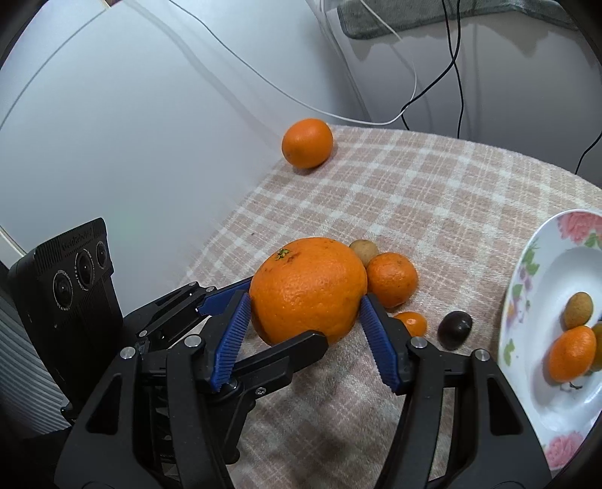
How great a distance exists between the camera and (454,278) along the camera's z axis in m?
0.145

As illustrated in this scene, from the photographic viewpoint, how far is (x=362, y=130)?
306 millimetres

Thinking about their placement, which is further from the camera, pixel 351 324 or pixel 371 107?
pixel 371 107

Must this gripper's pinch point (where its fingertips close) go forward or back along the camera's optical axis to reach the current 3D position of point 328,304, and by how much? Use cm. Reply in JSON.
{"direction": "back", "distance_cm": 2.3}

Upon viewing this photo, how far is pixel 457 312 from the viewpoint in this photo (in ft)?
0.385

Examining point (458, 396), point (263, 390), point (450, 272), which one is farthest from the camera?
point (450, 272)

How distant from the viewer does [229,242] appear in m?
0.299

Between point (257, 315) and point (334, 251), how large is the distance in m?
0.054

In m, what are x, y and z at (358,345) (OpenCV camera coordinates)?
(0.040, 0.078, 0.152)

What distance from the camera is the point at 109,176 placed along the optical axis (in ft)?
0.688

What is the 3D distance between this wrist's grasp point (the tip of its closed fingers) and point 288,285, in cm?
2.4

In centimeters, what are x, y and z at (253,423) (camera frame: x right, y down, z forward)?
(-4.1, 15.2, 14.2)

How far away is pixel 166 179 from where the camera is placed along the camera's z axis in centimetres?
26.7

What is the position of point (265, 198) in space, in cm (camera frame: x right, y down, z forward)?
(-5.3, -5.6, 32.2)

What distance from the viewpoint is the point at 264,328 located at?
4.47 inches

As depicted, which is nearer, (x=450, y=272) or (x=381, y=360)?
(x=381, y=360)

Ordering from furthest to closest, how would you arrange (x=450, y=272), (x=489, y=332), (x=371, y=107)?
1. (x=371, y=107)
2. (x=450, y=272)
3. (x=489, y=332)

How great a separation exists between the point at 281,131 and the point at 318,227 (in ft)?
0.697

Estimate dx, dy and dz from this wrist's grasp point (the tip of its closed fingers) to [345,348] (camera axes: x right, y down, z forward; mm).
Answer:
(30, 45, 25)

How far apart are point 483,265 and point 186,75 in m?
0.391

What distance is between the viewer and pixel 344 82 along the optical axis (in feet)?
1.327

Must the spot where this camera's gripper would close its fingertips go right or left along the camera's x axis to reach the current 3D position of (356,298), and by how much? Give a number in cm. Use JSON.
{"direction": "right", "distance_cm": 2.6}

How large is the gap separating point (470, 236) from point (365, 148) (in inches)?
7.18

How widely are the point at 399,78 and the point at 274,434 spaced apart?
538 mm

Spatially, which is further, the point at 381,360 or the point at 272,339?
the point at 272,339

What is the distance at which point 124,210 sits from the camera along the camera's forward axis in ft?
0.780
